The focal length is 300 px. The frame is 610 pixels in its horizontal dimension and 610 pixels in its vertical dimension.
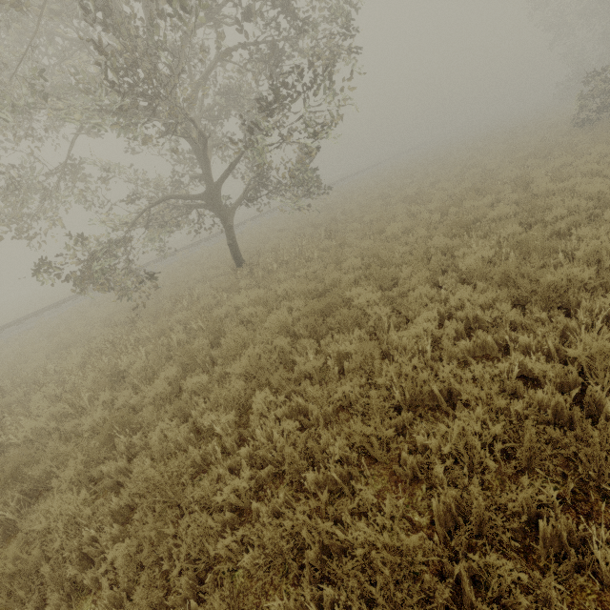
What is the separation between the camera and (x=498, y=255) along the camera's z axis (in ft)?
21.4

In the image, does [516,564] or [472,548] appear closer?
[516,564]

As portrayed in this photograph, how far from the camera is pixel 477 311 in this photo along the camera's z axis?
498 cm

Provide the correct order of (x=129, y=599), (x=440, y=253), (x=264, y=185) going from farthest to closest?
(x=264, y=185), (x=440, y=253), (x=129, y=599)

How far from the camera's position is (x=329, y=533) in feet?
8.67

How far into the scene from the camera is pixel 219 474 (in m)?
3.86

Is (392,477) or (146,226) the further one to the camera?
(146,226)

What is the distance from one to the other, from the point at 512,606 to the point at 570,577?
1.73 feet

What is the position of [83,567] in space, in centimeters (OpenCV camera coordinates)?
(-255, 302, 351)

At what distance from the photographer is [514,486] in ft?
8.50

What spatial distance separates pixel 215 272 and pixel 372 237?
7516mm

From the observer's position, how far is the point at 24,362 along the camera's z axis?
11727mm

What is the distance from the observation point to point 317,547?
2.80 m

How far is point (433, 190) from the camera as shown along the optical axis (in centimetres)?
1454

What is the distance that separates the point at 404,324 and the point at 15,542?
6.25 m

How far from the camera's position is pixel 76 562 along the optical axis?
11.4ft

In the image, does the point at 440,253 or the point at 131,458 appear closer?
the point at 131,458

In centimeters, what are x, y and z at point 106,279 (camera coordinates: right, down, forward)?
(-713, -91, 1095)

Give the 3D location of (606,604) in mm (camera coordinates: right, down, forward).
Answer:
(2055, 2042, 2078)

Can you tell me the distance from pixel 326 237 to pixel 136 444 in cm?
1000

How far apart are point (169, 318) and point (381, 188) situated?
17.3m

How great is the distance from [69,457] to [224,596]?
3.66 m

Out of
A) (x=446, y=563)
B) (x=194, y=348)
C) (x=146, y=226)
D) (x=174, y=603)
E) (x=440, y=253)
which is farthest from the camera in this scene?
(x=146, y=226)
